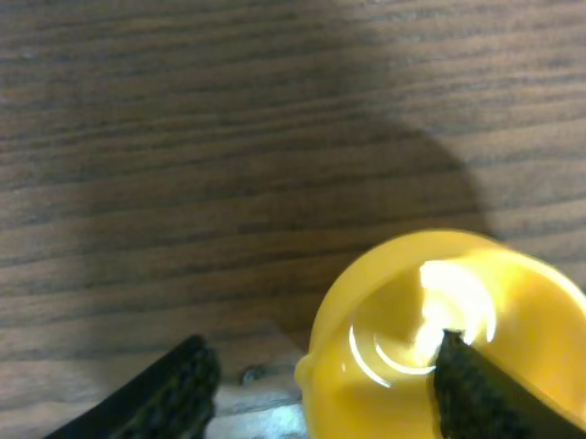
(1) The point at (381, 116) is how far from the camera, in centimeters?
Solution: 10.5 cm
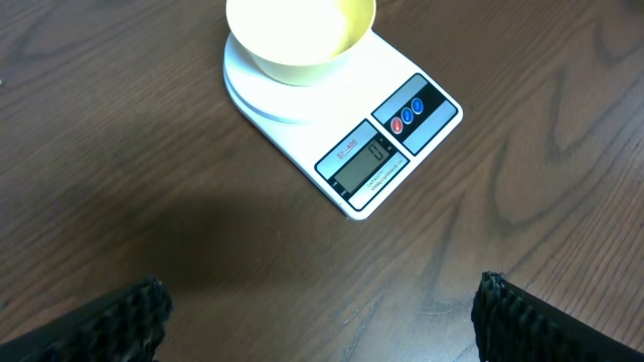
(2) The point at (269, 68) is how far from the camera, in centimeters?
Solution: 26.3 cm
